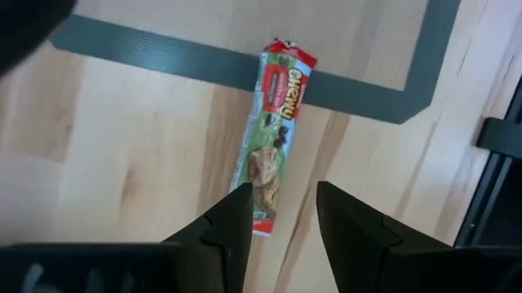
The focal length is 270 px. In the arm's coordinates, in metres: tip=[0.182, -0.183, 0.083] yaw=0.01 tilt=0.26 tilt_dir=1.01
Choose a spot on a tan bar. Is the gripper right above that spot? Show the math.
Tan bar: pixel (275, 134)
Spot straight below the gripper: (261, 160)
Offset right in the image ≈ 0.011 m
Offset up in the image ≈ 0.019 m
Image right, in the arm's axes = (cos(yaw), sin(yaw)) = (cos(0.01), sin(0.01)) = (1.000, 0.010)
Image up, in the arm's axes = (-sin(yaw), cos(yaw)) = (-0.010, 1.000)
Move = offset right * image right + offset up * image up = 0.011 * (1.000, 0.010) + 0.019 * (-0.010, 1.000) = (0.011, 0.019) m
New position = tip + move = (0.182, -0.183) + (0.011, 0.019) = (0.193, -0.164) m
Distance to move = sqrt(0.011^2 + 0.019^2) = 0.022 m
Lined up (within 0.02 m)? 0.022 >= 0.02, so no
